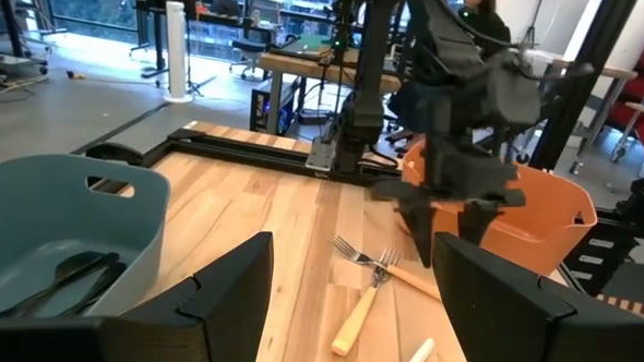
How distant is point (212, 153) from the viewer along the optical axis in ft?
2.367

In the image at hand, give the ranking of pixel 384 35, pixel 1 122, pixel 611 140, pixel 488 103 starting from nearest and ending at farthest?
pixel 488 103
pixel 384 35
pixel 1 122
pixel 611 140

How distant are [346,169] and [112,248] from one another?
433mm

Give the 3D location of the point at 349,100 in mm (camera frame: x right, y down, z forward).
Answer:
(52, -150, 664)

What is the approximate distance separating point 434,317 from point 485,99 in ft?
0.857

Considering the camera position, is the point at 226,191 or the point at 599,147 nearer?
the point at 226,191

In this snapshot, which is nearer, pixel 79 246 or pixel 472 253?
pixel 472 253

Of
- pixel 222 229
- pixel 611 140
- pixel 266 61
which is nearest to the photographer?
pixel 222 229

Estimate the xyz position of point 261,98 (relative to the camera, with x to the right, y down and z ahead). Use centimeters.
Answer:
(-44.2, -60.0, 258.4)

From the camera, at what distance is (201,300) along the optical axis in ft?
0.209

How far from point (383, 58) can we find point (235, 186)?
0.346 meters

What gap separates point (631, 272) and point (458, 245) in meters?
2.721

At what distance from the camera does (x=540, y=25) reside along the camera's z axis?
12.543 ft

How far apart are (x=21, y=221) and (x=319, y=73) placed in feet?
5.521

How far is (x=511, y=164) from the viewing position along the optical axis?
1.203 feet

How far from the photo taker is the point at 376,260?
1.682 feet

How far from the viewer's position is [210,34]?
14.313 ft

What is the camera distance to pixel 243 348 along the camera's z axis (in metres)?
0.077

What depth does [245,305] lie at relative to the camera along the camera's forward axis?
0.077 metres

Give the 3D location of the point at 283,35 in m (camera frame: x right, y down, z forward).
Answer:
(-0.417, -1.567, 3.815)

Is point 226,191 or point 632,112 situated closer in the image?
point 226,191

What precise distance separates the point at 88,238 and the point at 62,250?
0.030 metres

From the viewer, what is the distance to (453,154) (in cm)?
39.0
